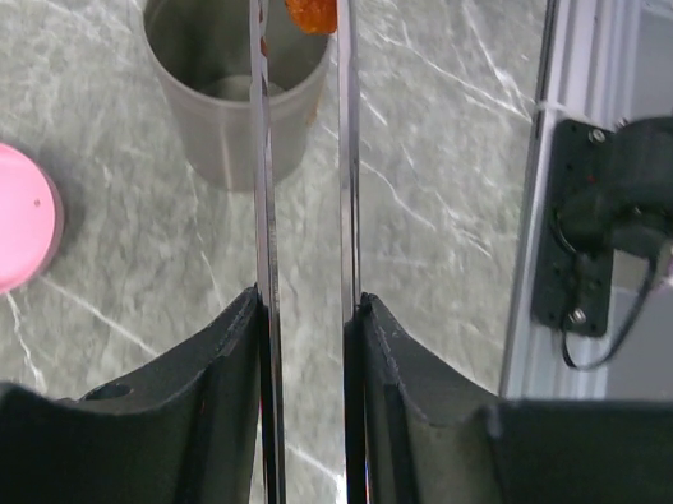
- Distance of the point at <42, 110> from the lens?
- 40.2 centimetres
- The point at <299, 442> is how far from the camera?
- 38.9 centimetres
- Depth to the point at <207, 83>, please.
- 41.6 centimetres
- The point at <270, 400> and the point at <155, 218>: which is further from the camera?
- The point at <155, 218>
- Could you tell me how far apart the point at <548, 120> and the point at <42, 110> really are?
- 44.7 centimetres
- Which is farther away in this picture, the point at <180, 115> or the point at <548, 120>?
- The point at <548, 120>
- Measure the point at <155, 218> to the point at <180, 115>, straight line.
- 12.4 centimetres
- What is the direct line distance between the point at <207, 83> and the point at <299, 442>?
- 30.1 centimetres
